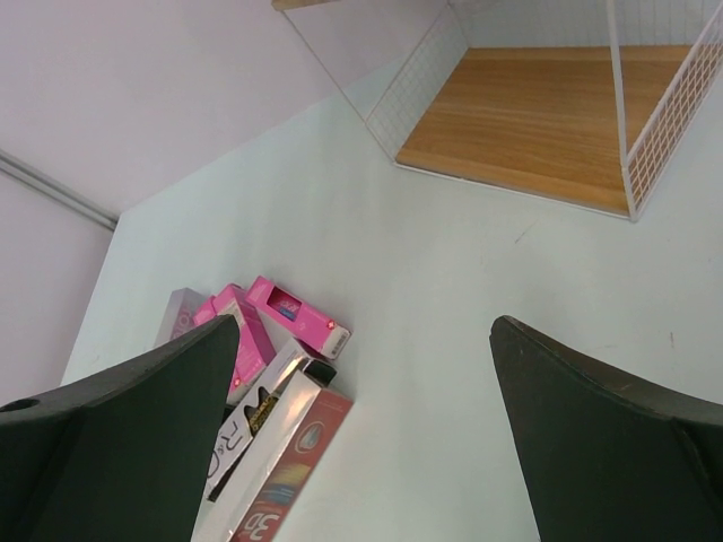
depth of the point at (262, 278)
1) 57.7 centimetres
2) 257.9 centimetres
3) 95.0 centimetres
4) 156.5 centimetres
1

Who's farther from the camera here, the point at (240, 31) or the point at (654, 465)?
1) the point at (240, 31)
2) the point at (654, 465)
1

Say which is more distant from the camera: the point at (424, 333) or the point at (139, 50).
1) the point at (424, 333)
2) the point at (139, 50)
2

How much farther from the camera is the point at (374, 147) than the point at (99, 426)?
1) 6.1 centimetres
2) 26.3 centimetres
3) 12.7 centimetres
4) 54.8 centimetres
4

